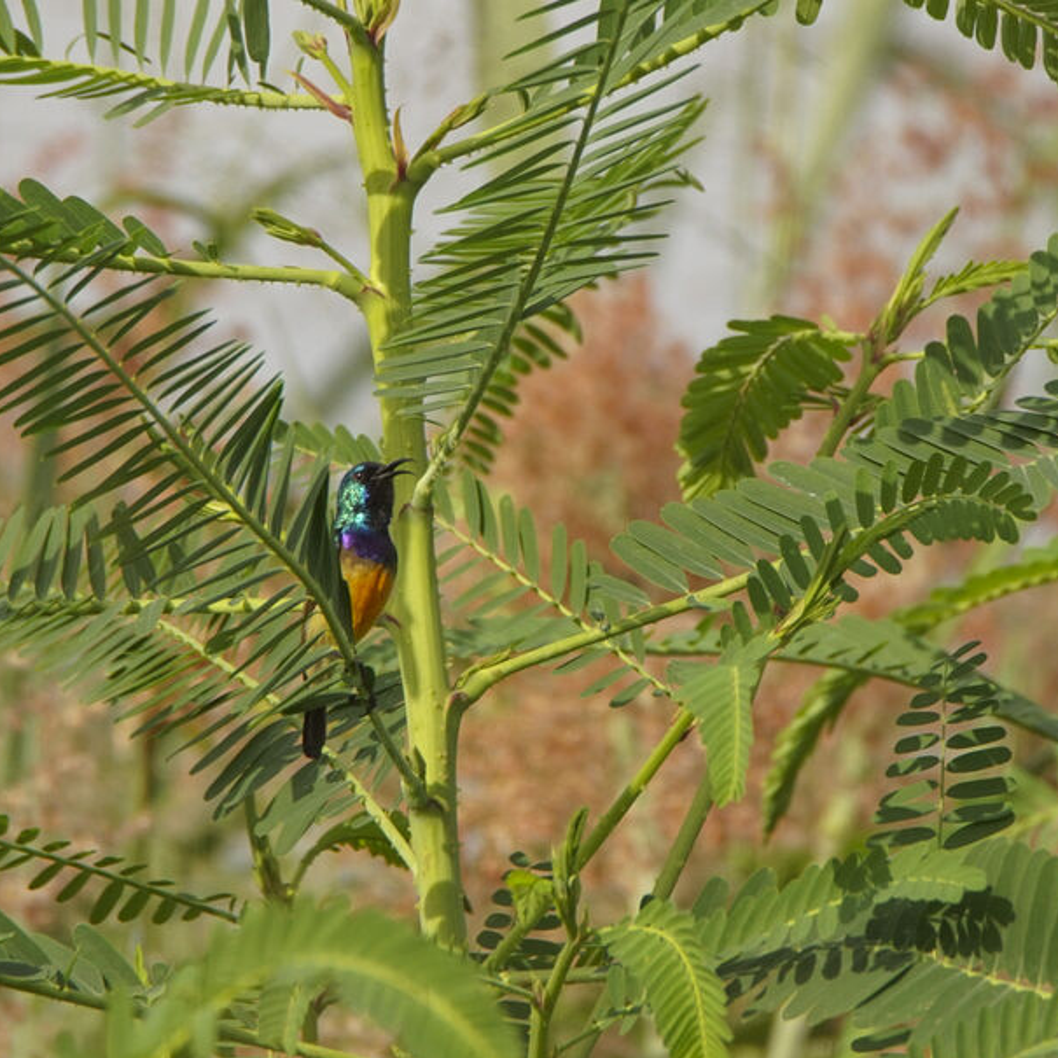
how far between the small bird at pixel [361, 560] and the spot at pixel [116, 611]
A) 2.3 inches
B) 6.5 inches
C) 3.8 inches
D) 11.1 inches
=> C
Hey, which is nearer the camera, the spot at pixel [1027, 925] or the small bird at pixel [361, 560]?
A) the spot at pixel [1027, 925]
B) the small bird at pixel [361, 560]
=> A
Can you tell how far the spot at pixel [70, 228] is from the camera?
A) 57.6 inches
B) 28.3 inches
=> B
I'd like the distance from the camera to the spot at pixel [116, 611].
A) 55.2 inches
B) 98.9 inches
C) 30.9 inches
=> C
